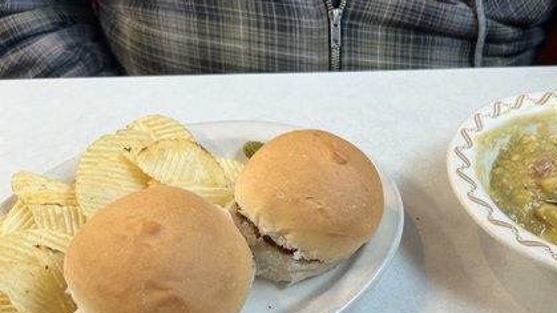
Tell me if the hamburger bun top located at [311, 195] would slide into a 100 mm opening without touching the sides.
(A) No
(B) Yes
B
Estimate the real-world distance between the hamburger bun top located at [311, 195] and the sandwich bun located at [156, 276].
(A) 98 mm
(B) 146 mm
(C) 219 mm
A
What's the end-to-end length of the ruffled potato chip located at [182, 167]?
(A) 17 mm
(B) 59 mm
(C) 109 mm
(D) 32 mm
B
